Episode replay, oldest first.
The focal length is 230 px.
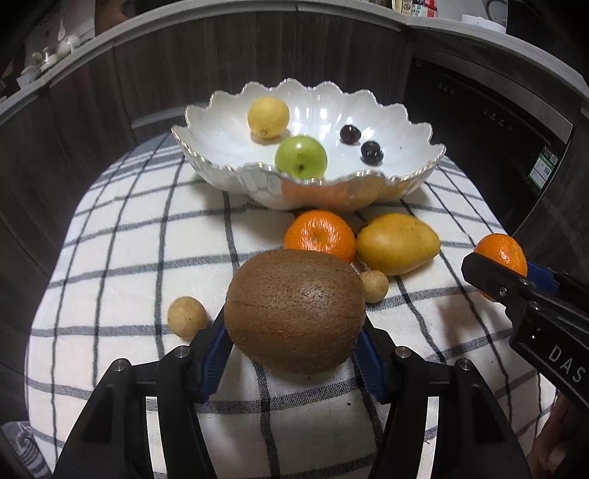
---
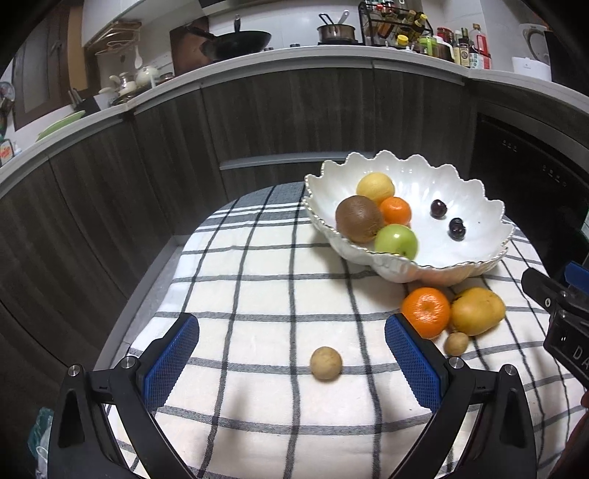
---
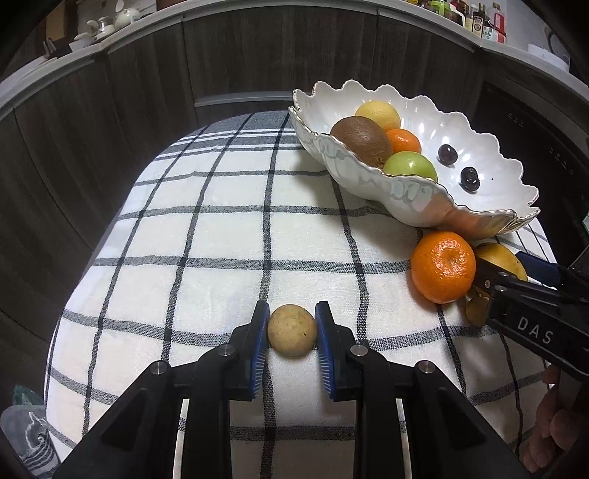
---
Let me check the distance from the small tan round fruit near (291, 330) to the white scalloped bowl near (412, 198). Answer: 4 inches
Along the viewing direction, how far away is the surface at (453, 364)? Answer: 4 inches.
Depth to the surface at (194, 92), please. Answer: 23 inches or so.
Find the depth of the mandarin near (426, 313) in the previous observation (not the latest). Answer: I'd estimate 6 inches.
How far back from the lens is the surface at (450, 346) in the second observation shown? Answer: Approximately 6 inches.
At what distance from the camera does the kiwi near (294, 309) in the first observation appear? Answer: It's roughly 3 inches from the lens.
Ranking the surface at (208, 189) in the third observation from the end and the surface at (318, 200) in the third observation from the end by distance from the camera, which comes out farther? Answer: It would be the surface at (208, 189) in the third observation from the end.
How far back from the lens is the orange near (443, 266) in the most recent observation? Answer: It's 4 inches away.
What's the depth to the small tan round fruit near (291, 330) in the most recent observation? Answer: That's 4 inches.
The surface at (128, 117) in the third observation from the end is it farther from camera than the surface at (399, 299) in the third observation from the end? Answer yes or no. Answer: Yes.
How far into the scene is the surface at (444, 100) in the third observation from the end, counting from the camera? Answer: 17 inches from the camera.
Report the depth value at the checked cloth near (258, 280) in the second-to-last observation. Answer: Roughly 10 inches from the viewpoint.
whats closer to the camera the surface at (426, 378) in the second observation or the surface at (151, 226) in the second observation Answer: Looks like the surface at (426, 378) in the second observation.
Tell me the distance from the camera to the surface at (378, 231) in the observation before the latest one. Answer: 9 inches.
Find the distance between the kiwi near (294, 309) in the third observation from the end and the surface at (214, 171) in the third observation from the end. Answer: roughly 5 inches
